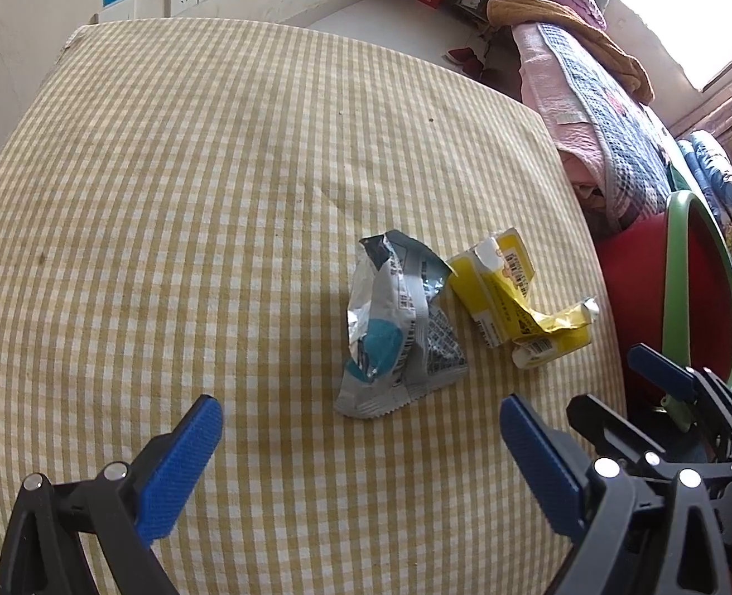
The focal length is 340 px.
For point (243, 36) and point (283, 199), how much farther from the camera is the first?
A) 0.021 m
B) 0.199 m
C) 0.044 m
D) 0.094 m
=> C
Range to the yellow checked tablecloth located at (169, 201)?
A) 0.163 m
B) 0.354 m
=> A
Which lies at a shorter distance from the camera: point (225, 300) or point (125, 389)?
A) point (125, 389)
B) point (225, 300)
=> A
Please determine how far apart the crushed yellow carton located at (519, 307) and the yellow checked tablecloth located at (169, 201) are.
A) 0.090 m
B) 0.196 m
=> B
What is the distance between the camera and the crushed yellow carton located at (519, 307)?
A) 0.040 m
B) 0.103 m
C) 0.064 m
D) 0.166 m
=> D
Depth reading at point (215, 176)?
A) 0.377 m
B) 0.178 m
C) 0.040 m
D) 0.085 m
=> B
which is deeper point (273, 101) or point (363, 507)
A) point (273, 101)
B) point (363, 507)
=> A
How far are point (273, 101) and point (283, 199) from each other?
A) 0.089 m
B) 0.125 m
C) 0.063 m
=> A
